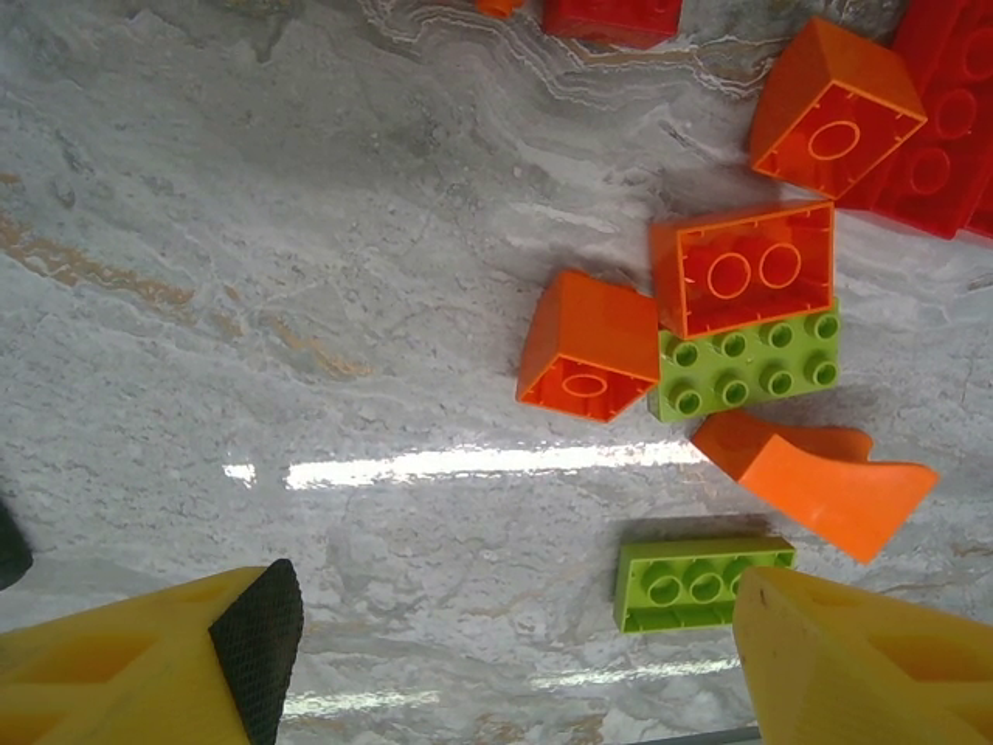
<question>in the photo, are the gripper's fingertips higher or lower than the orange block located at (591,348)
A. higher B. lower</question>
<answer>B</answer>
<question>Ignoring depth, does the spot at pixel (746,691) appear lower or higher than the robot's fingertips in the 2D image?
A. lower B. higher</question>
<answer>A</answer>
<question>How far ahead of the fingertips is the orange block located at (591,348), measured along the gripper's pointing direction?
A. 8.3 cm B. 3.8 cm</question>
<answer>A</answer>
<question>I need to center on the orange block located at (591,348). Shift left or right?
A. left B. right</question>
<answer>B</answer>
